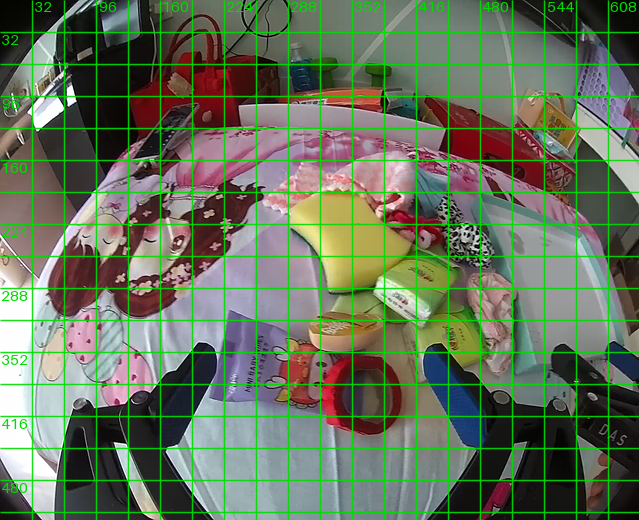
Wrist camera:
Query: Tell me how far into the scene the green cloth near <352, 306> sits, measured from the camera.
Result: 192 mm
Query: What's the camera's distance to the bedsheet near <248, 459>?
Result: 127 mm
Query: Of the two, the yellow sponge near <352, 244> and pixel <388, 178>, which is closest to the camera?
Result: The yellow sponge near <352, 244>
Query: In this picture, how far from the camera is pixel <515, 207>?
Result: 261 mm
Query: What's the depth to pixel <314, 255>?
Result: 222 mm
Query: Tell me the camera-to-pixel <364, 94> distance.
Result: 354 mm
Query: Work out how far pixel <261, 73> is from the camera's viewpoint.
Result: 439 mm
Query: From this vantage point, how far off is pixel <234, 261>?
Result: 214 mm
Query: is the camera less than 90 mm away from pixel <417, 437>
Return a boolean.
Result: False
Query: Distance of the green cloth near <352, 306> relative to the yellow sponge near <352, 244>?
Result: 49 mm
